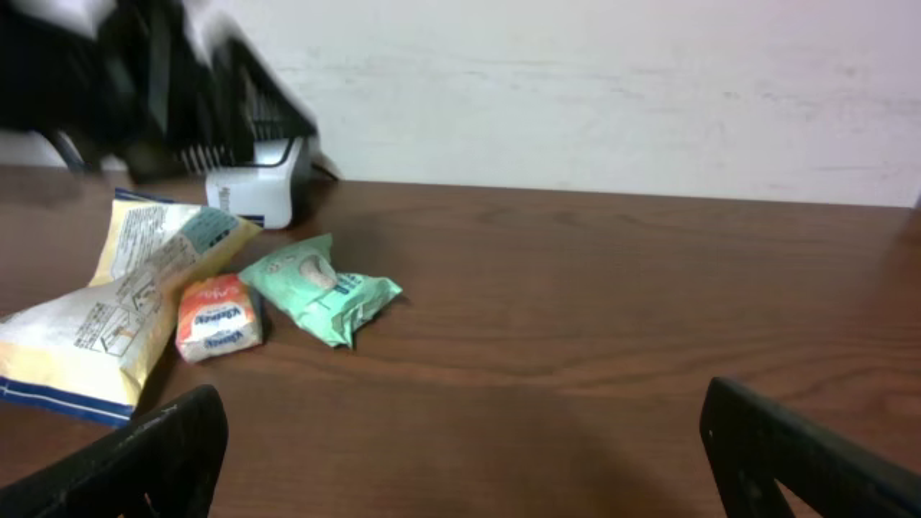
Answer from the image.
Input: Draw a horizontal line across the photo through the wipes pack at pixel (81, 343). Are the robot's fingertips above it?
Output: no
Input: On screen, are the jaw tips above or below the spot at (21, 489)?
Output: above
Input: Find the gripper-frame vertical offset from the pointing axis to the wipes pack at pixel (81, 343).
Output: down by 9.3cm
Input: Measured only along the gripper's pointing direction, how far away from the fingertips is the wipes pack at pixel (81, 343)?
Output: approx. 16.0cm
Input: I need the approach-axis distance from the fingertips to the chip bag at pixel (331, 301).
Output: approx. 22.3cm
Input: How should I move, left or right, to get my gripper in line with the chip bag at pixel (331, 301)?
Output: left
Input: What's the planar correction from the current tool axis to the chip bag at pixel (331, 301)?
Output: left by 9.2cm, down by 9.9cm
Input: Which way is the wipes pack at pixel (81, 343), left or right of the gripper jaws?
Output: left
